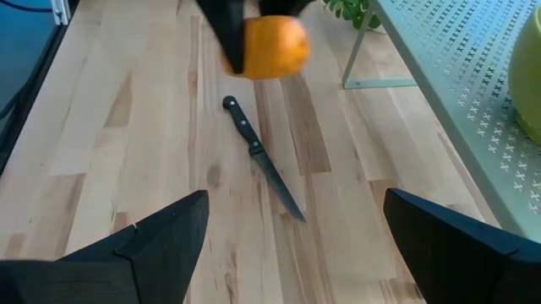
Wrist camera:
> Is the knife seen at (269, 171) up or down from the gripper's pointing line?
Down.
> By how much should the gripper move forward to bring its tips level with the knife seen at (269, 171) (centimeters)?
Roughly 22.4 centimeters.
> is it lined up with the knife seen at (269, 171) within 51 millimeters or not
no
